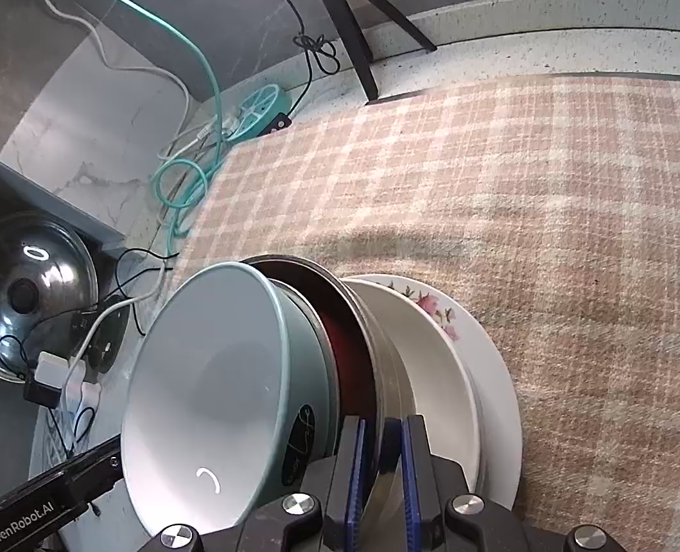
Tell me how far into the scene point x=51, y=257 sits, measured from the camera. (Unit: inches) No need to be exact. 24
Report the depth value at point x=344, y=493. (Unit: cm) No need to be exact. 8
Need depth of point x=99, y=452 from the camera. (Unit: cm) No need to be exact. 15
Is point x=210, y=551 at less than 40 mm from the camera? No
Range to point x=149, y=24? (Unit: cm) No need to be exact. 50
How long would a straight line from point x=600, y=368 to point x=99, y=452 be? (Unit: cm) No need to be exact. 25
